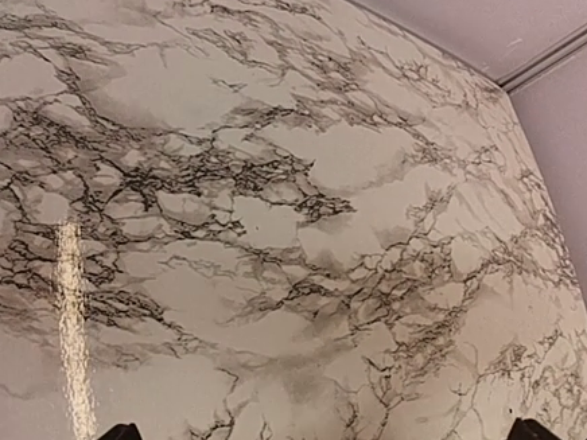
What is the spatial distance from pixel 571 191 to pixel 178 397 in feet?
2.670

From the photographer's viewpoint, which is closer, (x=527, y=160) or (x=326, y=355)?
(x=326, y=355)

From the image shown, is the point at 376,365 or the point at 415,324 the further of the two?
the point at 415,324

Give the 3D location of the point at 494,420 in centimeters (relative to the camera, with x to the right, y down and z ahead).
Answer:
(20.8, 21.1, 41.1)

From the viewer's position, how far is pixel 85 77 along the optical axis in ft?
0.960

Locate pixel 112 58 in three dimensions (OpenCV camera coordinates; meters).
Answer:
(-0.138, -0.121, 0.312)

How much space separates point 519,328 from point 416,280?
0.657 ft

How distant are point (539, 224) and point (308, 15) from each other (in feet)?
1.624

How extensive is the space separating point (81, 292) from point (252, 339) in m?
0.115

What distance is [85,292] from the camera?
24.1 cm

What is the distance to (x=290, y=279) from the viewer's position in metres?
0.333

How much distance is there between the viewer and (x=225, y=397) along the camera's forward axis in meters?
0.266

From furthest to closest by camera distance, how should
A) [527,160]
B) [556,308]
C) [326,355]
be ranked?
[527,160] > [556,308] > [326,355]

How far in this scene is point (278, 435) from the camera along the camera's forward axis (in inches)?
10.81

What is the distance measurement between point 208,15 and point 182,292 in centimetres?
26.3

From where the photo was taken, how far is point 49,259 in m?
0.235

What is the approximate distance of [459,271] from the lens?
1.549 feet

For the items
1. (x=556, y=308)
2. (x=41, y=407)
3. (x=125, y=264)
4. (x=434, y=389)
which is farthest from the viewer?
(x=556, y=308)

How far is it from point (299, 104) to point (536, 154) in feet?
2.108

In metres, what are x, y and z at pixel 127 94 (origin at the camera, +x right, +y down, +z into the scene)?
(-0.122, -0.090, 0.308)

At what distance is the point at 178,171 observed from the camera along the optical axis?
311 millimetres

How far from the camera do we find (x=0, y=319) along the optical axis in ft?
0.674

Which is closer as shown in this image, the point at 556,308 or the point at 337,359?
the point at 337,359
